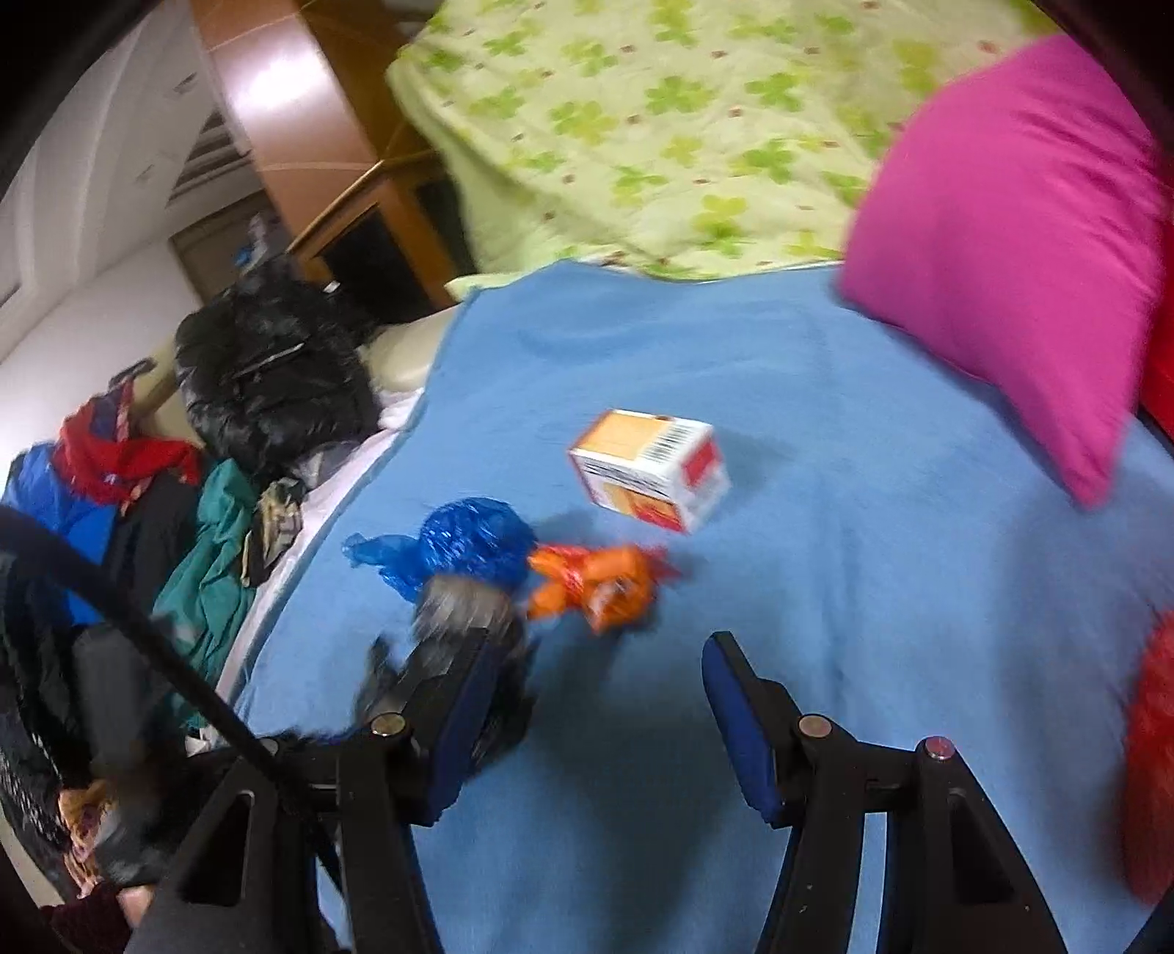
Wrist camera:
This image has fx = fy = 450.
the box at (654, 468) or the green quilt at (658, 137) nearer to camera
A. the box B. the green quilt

A. the box

